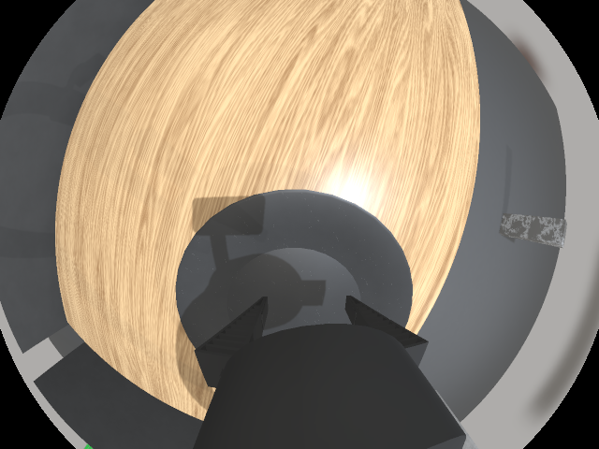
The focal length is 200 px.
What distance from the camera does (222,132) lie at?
0.185 metres

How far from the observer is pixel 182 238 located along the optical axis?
0.639 feet

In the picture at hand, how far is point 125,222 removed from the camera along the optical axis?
19.0 cm

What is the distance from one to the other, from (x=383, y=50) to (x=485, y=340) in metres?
2.617

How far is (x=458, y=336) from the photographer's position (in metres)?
1.140

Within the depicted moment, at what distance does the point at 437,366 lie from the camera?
1.169 metres

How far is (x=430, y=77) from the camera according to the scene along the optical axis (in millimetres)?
180

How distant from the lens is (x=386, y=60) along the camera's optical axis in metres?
0.178

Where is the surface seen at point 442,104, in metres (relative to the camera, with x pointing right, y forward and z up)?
(0.196, 0.185, 0.165)

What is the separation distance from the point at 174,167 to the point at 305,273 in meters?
0.187

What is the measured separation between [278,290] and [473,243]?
1562 millimetres

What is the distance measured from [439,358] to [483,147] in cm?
183.1

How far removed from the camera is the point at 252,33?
17.0 centimetres

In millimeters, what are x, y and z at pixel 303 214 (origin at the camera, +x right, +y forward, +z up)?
(4, 179, 9)

